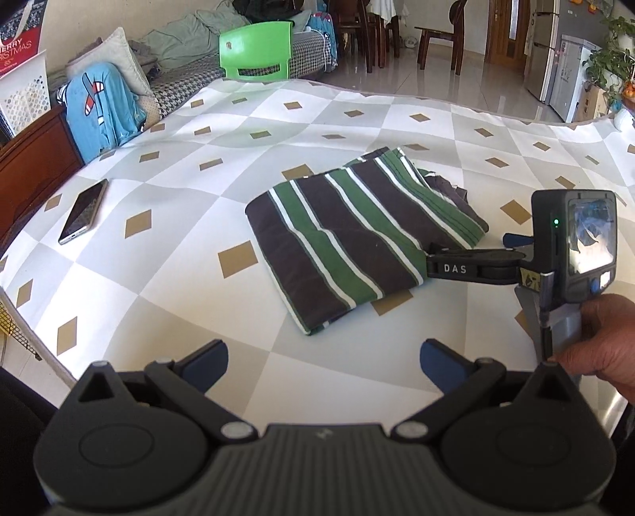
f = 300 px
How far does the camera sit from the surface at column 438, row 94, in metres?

Roughly 1.674 m

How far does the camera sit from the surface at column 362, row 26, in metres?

Roughly 1.658 m

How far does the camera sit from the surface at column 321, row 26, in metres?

Roughly 1.474 m

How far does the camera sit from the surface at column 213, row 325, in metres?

Roughly 0.280 m

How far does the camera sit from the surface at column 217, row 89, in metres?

Roughly 0.821 m

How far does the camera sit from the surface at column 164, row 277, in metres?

Roughly 0.312 m

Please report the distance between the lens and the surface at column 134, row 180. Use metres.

Roughly 0.440 m

